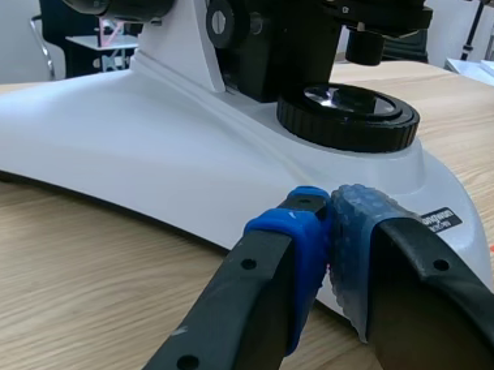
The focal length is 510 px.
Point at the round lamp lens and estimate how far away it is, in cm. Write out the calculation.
Position in the image: (349, 117)
Edges: (278, 104), (415, 132)
Size in pixels = √((415 - 278)² + (132 - 104)²) = 140 px
Real size ≈ 6.0 cm
Depth = focal length · real size / size in pixels = 510 · 6.0 / 140 = 21.9 cm
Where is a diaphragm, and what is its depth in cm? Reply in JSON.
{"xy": [376, 8], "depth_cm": 19.8}
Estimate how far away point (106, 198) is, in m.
0.263
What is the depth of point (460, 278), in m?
0.088
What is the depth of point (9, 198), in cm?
28.3
